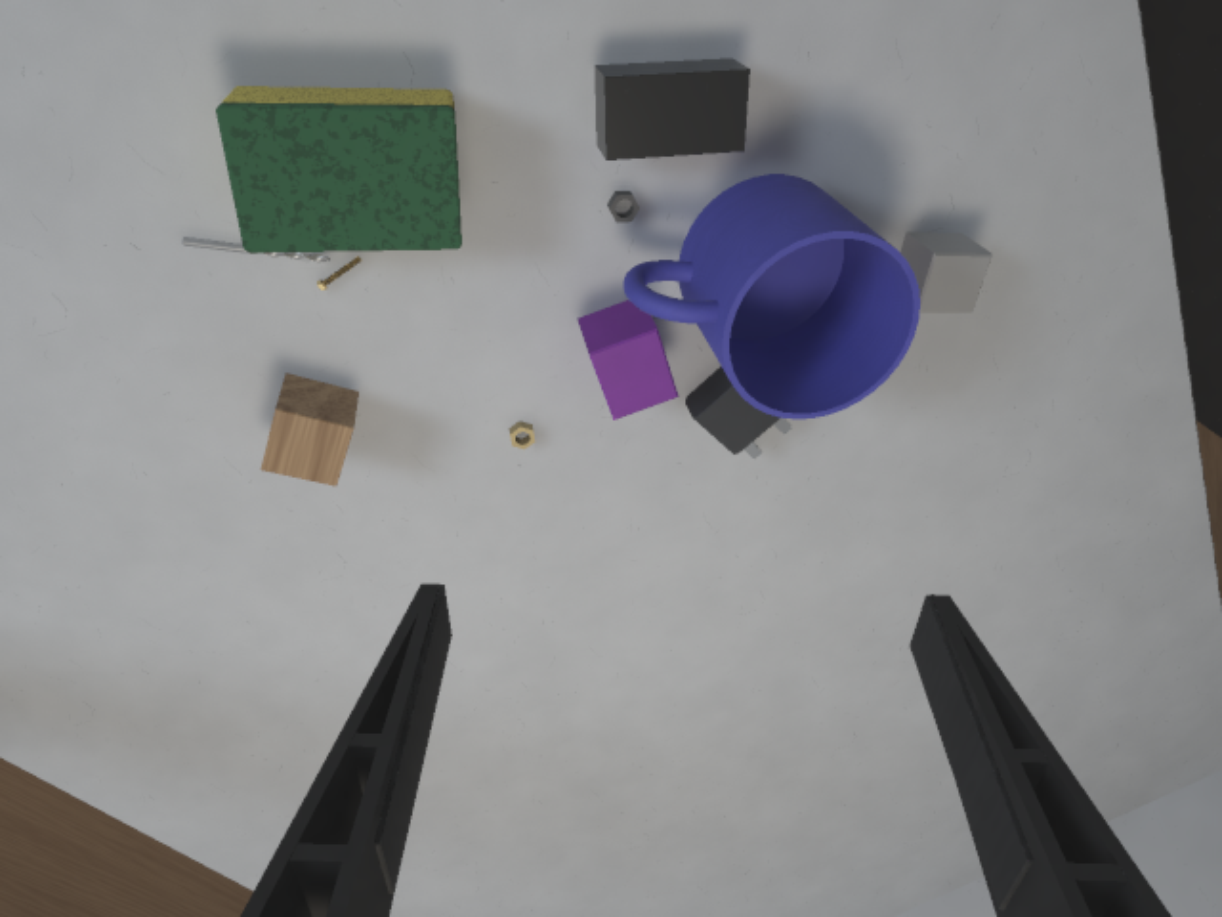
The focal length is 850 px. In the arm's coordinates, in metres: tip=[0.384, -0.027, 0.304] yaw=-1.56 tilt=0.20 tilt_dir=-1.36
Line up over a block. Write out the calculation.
Block: at (671, 107)
Spot straight below the gripper: (516, 126)
Offset right in the image ≈ 0.063 m
Offset up in the image ≈ 0.012 m
Image right, in the arm's axes = (cos(yaw), sin(yaw)) = (cos(-1.56), sin(-1.56)) = (0.011, -1.000)
Image up, in the arm's axes = (-sin(yaw), cos(yaw)) = (1.000, 0.011)
Move = offset right · image right + offset up · image up = 0.063 · (0.011, -1.000) + 0.012 · (1.000, 0.011) = (0.013, -0.063) m
Goal = tip + move = (0.384, -0.027) + (0.013, -0.063) = (0.397, -0.090) m
Length of the move = √(0.013² + (-0.063)²) = 0.064 m
Lined up before moving (within 0.02 m)? 0.064 ≥ 0.02, so no
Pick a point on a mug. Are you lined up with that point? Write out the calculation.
Mug: at (799, 306)
Spot straight below the gripper: (516, 126)
Offset right in the image ≈ 0.144 m
Offset up in the image ≈ -0.093 m
Image right, in the arm's axes = (cos(yaw), sin(yaw)) = (cos(-1.56), sin(-1.56)) = (0.011, -1.000)
Image up, in the arm's axes = (-sin(yaw), cos(yaw)) = (1.000, 0.011)
Move = offset right · image right + offset up · image up = 0.144 · (0.011, -1.000) + (-0.093) · (1.000, 0.011) = (-0.091, -0.145) m
Goal = tip + move = (0.384, -0.027) + (-0.091, -0.145) = (0.293, -0.172) m
Length of the move = √((-0.091)² + (-0.145)²) = 0.171 m
Lined up (within 0.02 m)? 0.171 ≥ 0.02, so no
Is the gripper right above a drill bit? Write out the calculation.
Drill bit: at (237, 249)
Spot straight below the gripper: (516, 126)
Offset right in the image ≈ -0.128 m
Offset up in the image ≈ -0.048 m
Image right, in the arm's axes = (cos(yaw), sin(yaw)) = (cos(-1.56), sin(-1.56)) = (0.011, -1.000)
Image up, in the arm's axes = (-sin(yaw), cos(yaw)) = (1.000, 0.011)
Move = offset right · image right + offset up · image up = -0.128 · (0.011, -1.000) + (-0.048) · (1.000, 0.011) = (-0.049, 0.127) m
Goal = tip + move = (0.384, -0.027) + (-0.049, 0.127) = (0.335, 0.100) m
Length of the move = √((-0.049)² + 0.127²) = 0.136 m
Lined up (within 0.02 m)? 0.136 ≥ 0.02, so no
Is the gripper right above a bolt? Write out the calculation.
Bolt: at (335, 276)
Spot straight below the gripper: (516, 126)
Offset right in the image ≈ -0.088 m
Offset up in the image ≈ -0.063 m
Image right, in the arm's axes = (cos(yaw), sin(yaw)) = (cos(-1.56), sin(-1.56)) = (0.011, -1.000)
Image up, in the arm's axes = (-sin(yaw), cos(yaw)) = (1.000, 0.011)
Move = offset right · image right + offset up · image up = -0.088 · (0.011, -1.000) + (-0.063) · (1.000, 0.011) = (-0.064, 0.087) m
Goal = tip + move = (0.384, -0.027) + (-0.064, 0.087) = (0.320, 0.060) m
Length of the move = √((-0.064)² + 0.087²) = 0.108 m
Lined up (within 0.02 m)? 0.108 ≥ 0.02, so no
